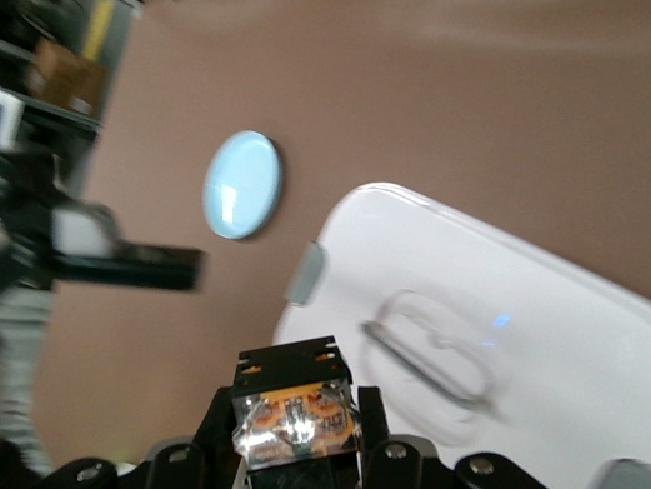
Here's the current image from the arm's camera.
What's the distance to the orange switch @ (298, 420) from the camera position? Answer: I'd say 5.7 inches.
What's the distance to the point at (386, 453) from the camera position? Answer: I'd say 4.6 inches.
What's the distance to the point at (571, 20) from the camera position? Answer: I'd say 20.0 inches.
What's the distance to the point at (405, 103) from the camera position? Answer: I'd say 25.1 inches.
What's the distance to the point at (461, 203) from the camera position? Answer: I'd say 22.1 inches.
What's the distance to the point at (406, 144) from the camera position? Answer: I'd say 24.6 inches.
